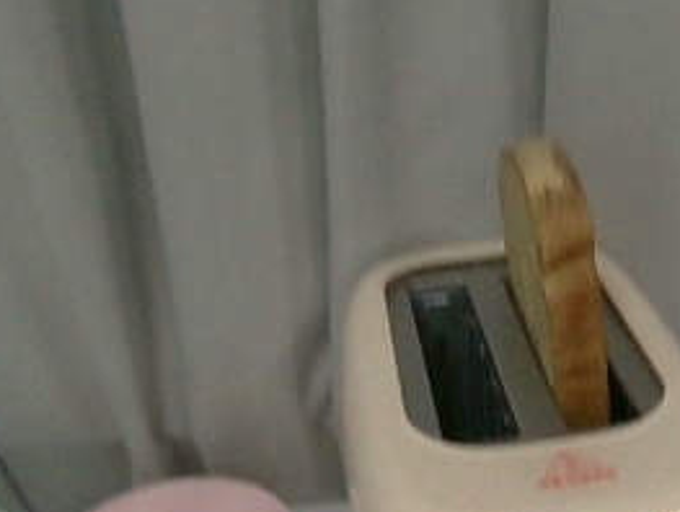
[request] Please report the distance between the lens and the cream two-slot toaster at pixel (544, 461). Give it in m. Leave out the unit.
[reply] 0.305
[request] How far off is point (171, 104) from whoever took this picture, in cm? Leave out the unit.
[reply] 43.6
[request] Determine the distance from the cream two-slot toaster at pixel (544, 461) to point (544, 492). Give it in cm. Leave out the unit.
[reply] 1.5
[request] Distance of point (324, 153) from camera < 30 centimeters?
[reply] No.
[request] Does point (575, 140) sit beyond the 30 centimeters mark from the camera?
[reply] Yes.
